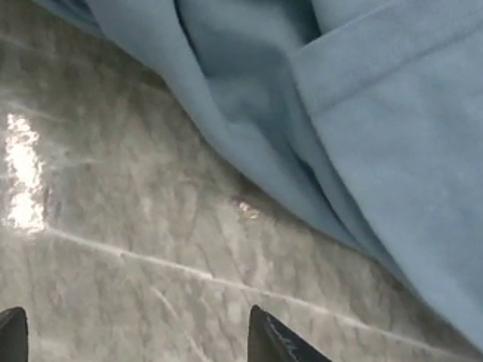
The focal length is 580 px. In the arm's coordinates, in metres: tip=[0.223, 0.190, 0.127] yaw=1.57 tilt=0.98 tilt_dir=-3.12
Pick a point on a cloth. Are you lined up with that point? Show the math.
Cloth: at (402, 63)
Going straight down, the gripper lands at: (155, 319)
Error right in the image ≈ 0.095 m
Error up in the image ≈ 0.096 m
Image right, in the arm's axes = (cos(yaw), sin(yaw)) = (cos(1.57), sin(1.57)) = (0.001, 1.000)
Image up, in the arm's axes = (-sin(yaw), cos(yaw)) = (-1.000, 0.001)
Move = error right × image right + error up × image up = 0.095 × (0.001, 1.000) + 0.096 × (-1.000, 0.001) = (-0.096, 0.095) m
New position = tip + move = (0.223, 0.190) + (-0.096, 0.095) = (0.127, 0.285) m
Distance to move = √((-0.096)² + 0.095²) = 0.135 m
Lined up (within 0.02 m)? 0.135 ≥ 0.02, so no
